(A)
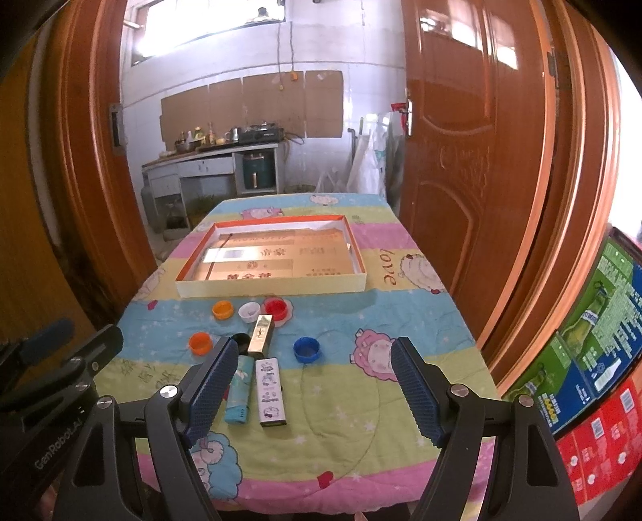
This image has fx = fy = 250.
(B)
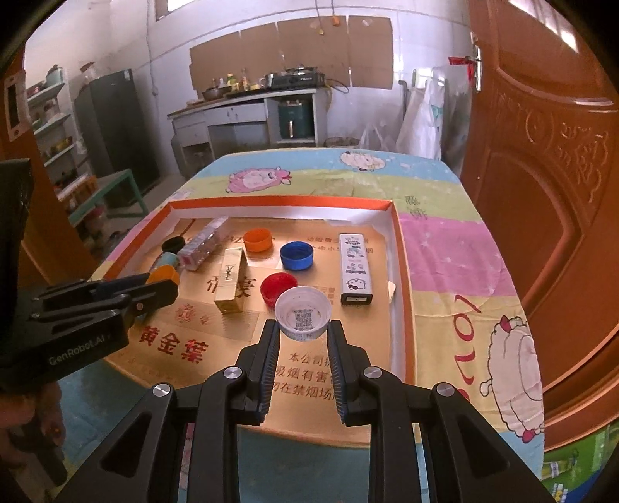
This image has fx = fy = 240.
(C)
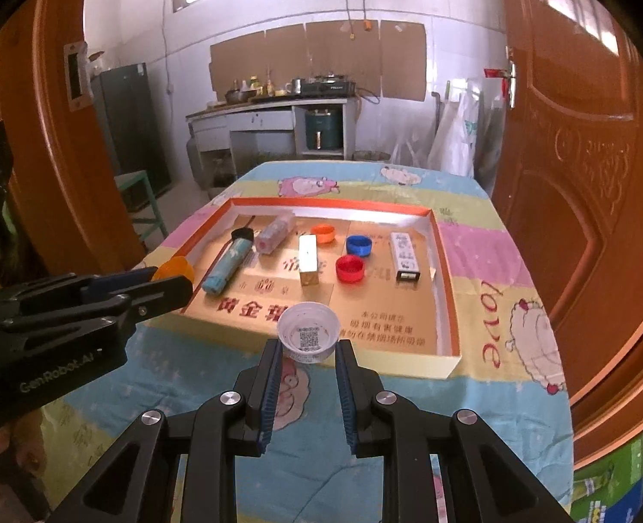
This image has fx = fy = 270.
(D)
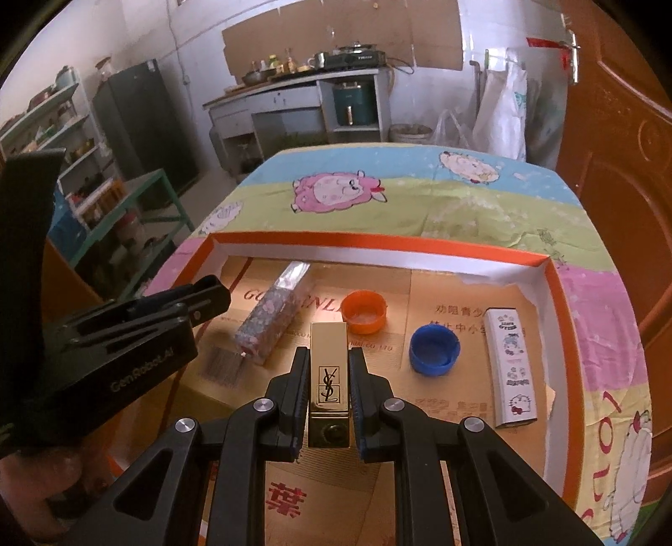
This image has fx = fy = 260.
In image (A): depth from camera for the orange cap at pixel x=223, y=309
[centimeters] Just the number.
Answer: 33.7
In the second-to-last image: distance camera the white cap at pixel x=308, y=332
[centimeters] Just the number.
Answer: 12.9
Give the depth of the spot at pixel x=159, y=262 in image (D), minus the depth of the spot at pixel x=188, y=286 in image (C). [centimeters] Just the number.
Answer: 120.6
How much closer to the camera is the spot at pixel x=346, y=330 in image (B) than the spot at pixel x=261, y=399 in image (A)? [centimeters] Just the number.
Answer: 4.8
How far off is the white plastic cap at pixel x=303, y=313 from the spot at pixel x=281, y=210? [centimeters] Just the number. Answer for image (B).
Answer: 17.3
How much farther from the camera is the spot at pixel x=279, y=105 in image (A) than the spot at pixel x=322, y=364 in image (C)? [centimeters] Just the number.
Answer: 161.6
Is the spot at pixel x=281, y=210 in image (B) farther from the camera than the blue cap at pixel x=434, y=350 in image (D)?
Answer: Yes
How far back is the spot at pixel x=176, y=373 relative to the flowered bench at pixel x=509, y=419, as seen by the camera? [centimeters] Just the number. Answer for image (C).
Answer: 5.0
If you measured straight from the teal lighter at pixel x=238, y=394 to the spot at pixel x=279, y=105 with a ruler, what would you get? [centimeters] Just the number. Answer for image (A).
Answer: 229.6
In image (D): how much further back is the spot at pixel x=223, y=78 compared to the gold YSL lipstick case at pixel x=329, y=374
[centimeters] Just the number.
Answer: 145.7
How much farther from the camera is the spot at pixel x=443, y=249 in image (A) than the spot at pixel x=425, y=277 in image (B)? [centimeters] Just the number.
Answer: 60.7
